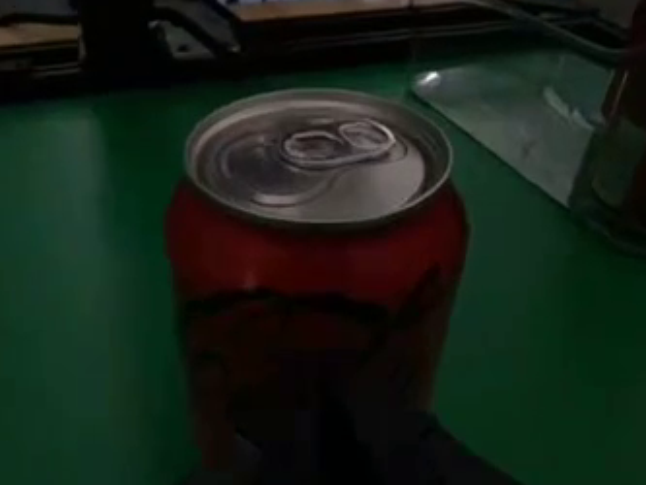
- point (x=581, y=253) depth from viewpoint: 12.5 in
- point (x=78, y=150) depth (from camera): 14.9 in
- point (x=78, y=348) depth estimate: 9.6 in
- point (x=627, y=385)-point (x=406, y=150) closer to camera: point (x=406, y=150)
- point (x=530, y=431) z distance from camera: 9.0 in
